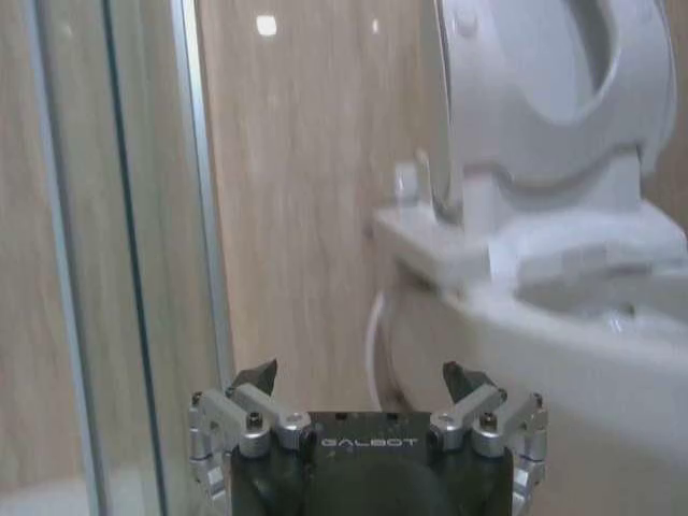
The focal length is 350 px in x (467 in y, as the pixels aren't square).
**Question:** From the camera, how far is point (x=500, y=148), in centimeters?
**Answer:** 53.1 cm.

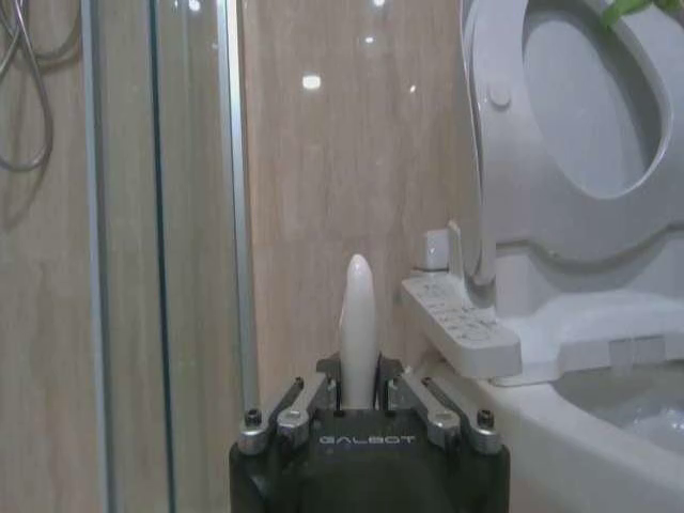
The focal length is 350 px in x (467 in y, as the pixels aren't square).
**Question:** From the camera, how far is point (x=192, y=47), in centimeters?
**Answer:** 64.2 cm.

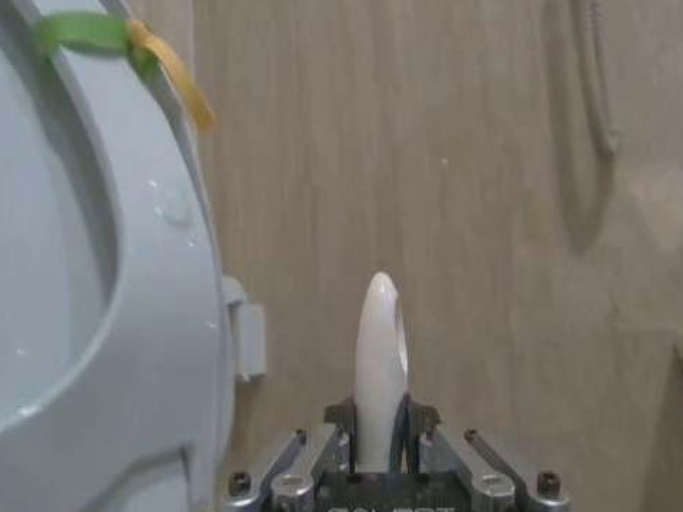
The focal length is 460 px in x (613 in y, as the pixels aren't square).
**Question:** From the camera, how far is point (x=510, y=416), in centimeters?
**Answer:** 56.2 cm.

